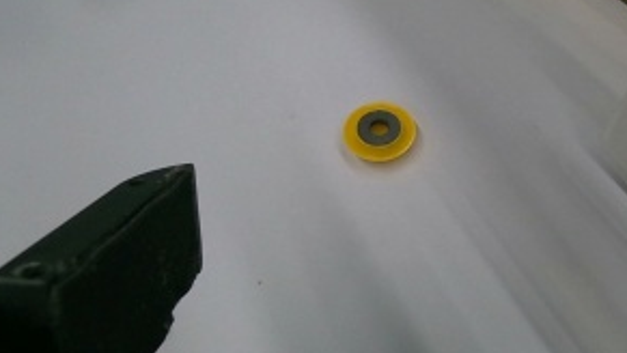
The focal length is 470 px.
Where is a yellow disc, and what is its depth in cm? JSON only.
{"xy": [380, 128], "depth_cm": 19.6}
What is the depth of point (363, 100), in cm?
20.8
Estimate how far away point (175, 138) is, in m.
0.20
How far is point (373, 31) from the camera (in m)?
0.23
